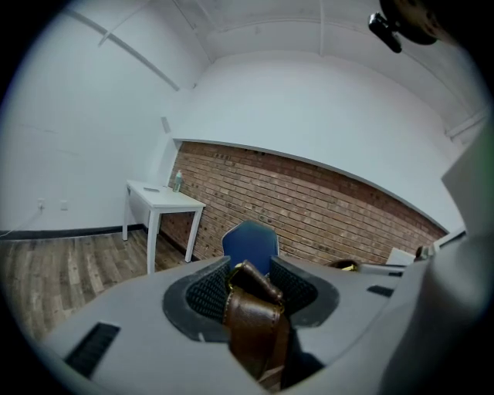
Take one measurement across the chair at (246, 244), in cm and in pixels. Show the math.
True size: about 43.3 cm
Opposite edges: (222, 239), (279, 252)
Size in pixels = sqrt((279 - 222)^2 + (252 - 239)^2) = 58 px
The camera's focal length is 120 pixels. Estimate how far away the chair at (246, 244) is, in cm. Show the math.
Depth = focal length * true size / size in pixels = 120 * 43.3 / 58 = 89.6 cm
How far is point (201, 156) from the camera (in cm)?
130.9
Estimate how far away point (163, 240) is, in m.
1.38
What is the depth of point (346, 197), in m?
0.81
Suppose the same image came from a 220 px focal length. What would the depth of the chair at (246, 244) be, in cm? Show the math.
Depth = focal length * true size / size in pixels = 220 * 43.3 / 58 = 164.2 cm
